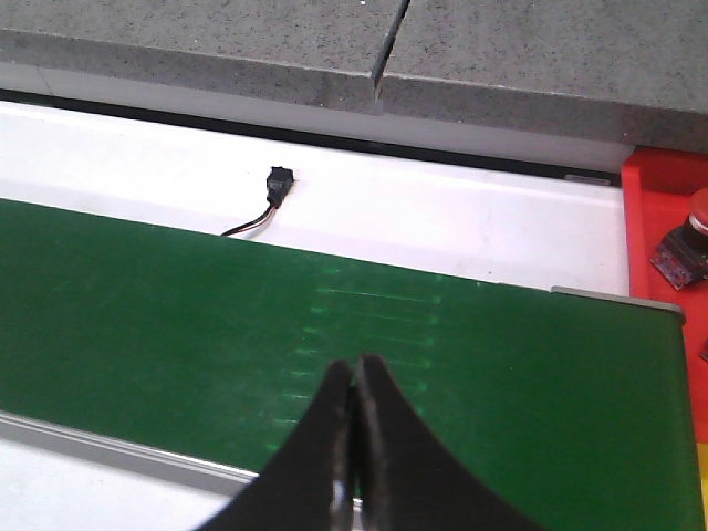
The red tray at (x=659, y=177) lies at roughly 463 mm from the camera.
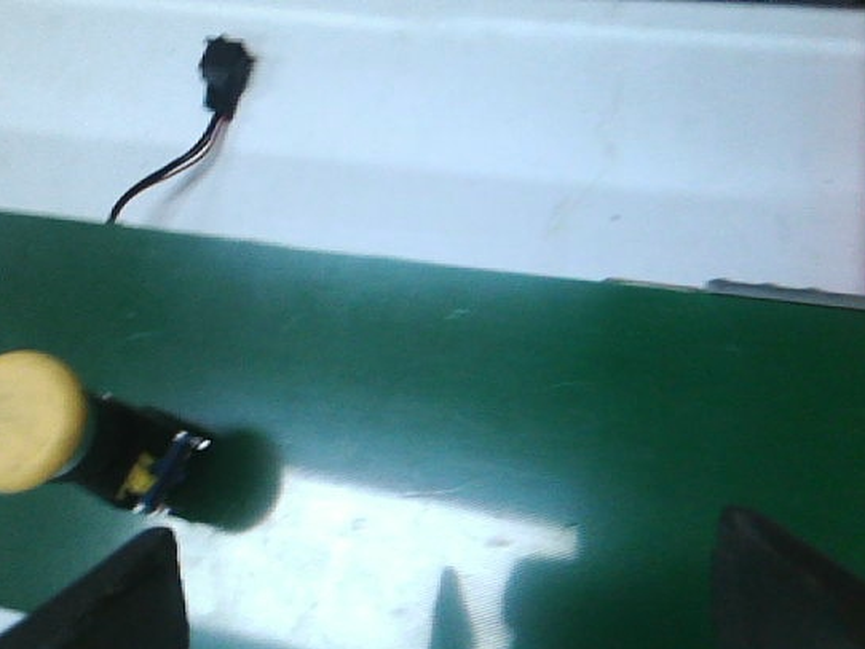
The yellow button lies at roughly 199 mm from the camera.
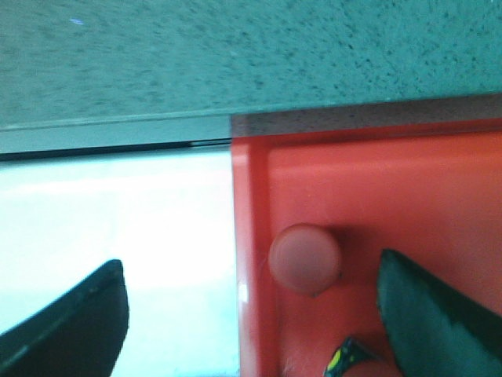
The red tray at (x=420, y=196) lies at roughly 265 mm from the camera.
